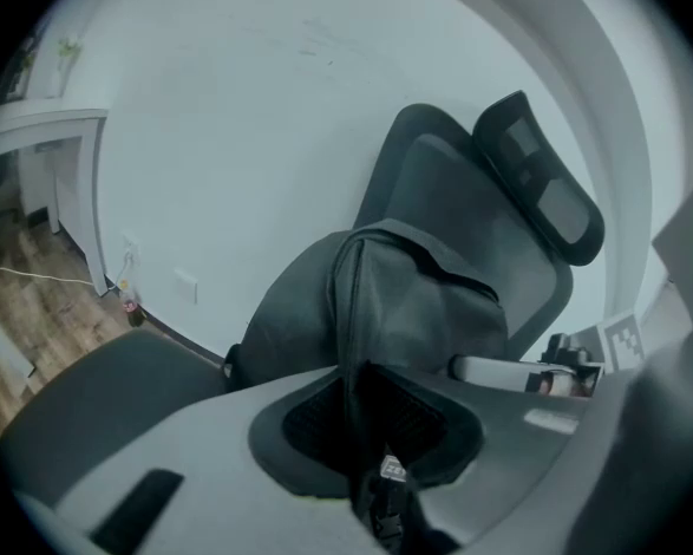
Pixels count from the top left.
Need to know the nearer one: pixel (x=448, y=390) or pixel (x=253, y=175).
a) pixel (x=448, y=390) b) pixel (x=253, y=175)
a) pixel (x=448, y=390)
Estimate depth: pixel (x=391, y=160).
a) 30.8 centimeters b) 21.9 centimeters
b) 21.9 centimeters
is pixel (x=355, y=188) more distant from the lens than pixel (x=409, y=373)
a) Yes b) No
a) Yes
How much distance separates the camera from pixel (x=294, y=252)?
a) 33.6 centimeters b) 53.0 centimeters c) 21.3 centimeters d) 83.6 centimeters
a) 33.6 centimeters
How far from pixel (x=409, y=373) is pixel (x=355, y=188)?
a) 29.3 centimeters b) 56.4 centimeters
a) 29.3 centimeters
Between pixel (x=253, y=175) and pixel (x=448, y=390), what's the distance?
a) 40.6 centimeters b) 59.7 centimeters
a) 40.6 centimeters
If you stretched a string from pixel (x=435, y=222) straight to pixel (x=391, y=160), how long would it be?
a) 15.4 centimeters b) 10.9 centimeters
b) 10.9 centimeters
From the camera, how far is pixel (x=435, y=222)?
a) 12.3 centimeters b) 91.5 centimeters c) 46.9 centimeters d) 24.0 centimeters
d) 24.0 centimeters
